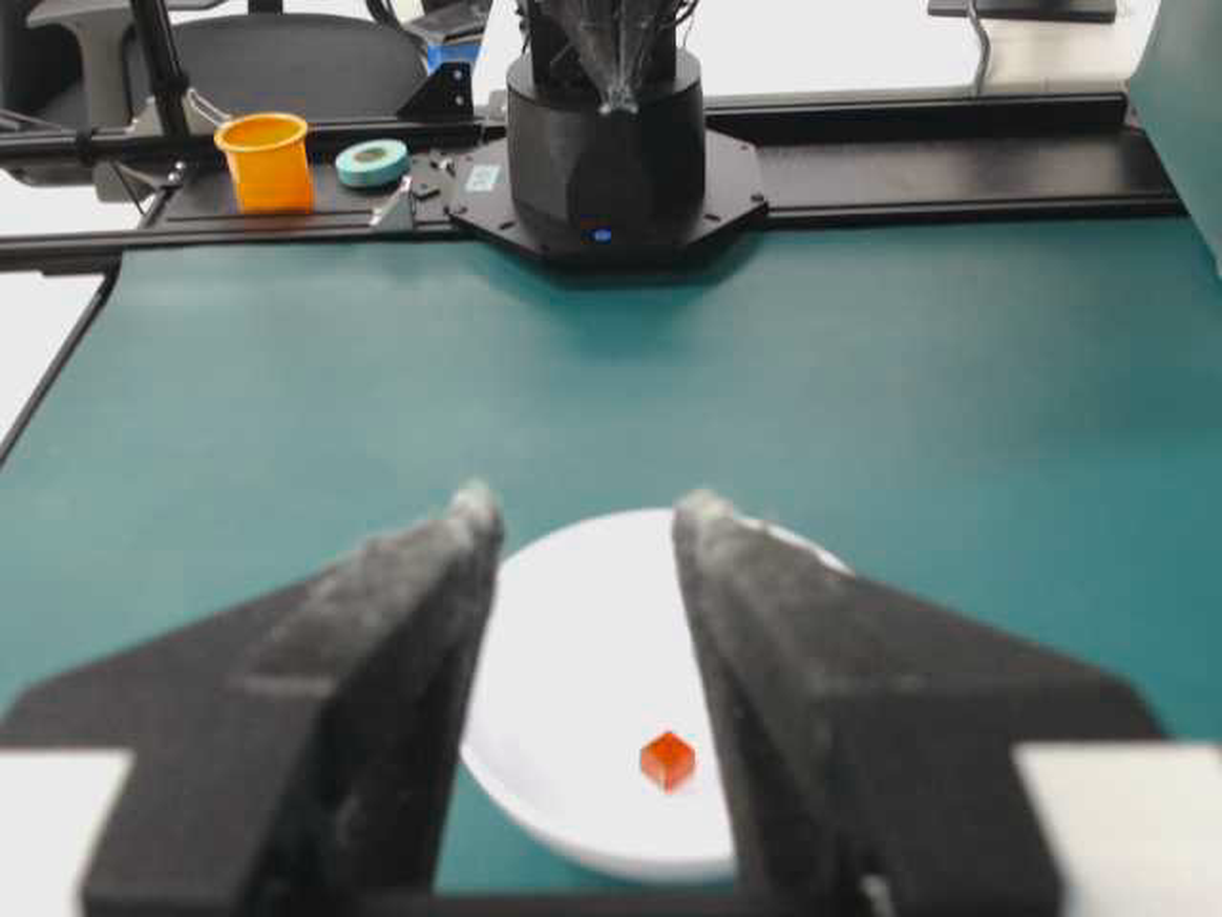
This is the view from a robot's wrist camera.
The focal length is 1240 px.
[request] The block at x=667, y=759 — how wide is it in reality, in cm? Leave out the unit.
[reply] 1.9
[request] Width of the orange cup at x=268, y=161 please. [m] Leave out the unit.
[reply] 0.050
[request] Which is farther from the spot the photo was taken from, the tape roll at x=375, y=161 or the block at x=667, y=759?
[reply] tape roll
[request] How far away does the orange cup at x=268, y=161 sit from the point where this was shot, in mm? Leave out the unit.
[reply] 785
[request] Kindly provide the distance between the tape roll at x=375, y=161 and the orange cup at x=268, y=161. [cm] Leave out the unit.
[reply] 9.0
